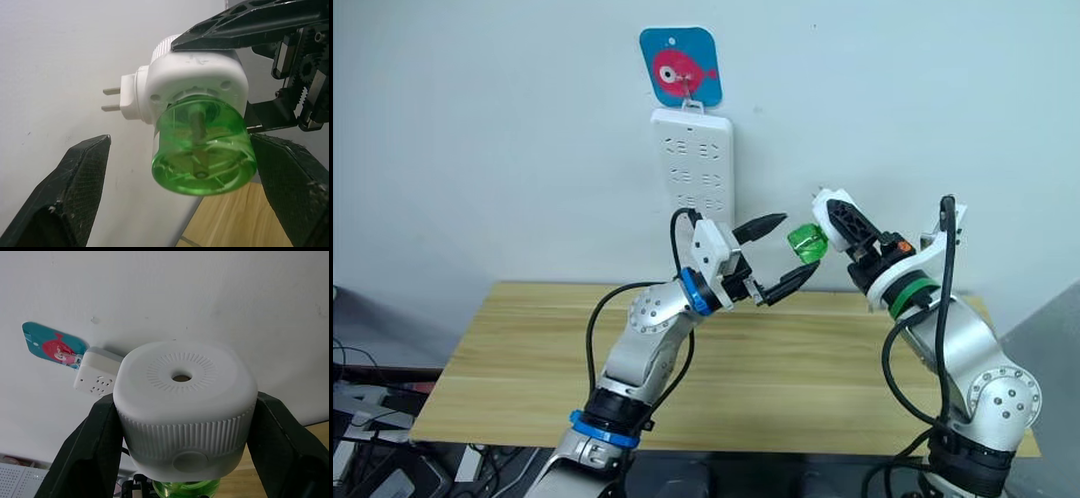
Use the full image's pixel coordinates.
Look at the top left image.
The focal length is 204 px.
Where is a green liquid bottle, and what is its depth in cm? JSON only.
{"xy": [203, 150], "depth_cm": 8.2}
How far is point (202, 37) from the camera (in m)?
0.093
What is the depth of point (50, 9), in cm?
15.8
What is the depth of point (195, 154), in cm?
8.4
